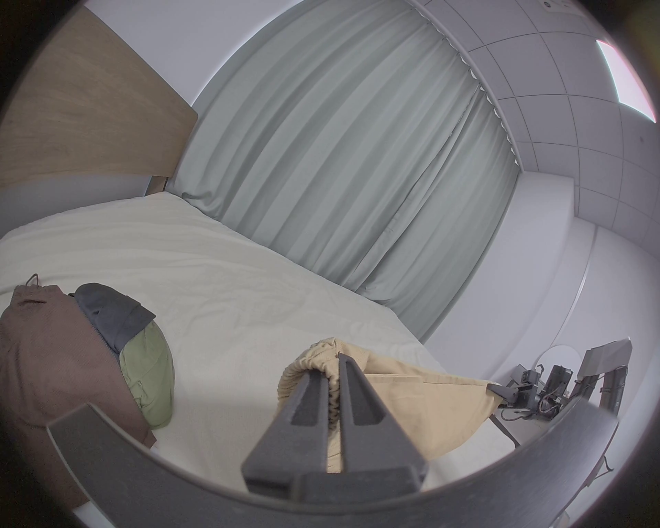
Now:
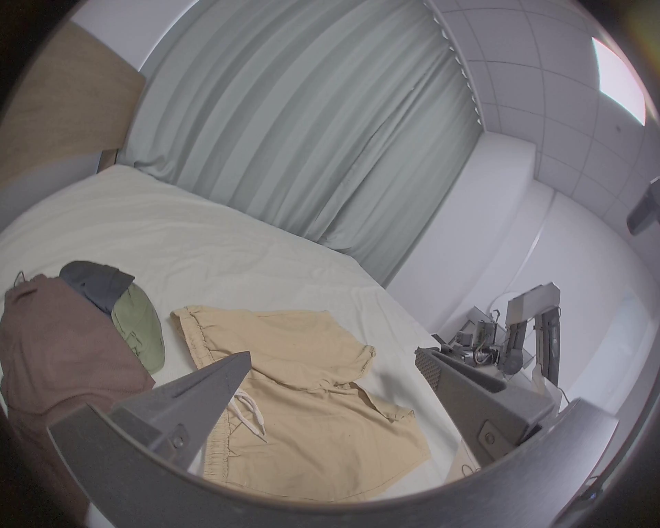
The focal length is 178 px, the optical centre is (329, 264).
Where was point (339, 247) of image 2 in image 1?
[378, 298]
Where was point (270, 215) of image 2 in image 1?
[310, 261]
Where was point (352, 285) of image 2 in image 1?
[392, 343]
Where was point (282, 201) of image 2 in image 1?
[324, 248]
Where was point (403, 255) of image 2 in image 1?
[445, 307]
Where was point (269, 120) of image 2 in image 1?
[315, 167]
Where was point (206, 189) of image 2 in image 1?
[249, 229]
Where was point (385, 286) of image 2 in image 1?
[424, 341]
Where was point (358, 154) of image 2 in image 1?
[401, 202]
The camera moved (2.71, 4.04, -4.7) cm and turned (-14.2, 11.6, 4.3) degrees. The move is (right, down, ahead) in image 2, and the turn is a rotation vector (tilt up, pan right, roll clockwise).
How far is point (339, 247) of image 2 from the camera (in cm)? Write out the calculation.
In image 1: (378, 298)
Lens distortion: small
Corrected for the turn = (378, 298) rotated by (14.2, -11.6, -4.3) degrees = (341, 251)
Parallax in y = 251 - 247 = 4 px, too small to triangulate
Depth ≈ 162.0 cm
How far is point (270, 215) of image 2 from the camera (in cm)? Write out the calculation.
In image 1: (310, 261)
Lens distortion: small
Corrected for the turn = (310, 261) rotated by (14.2, -11.6, -4.3) degrees = (269, 217)
Parallax in y = 217 - 215 = 2 px, too small to triangulate
Depth ≈ 119.0 cm
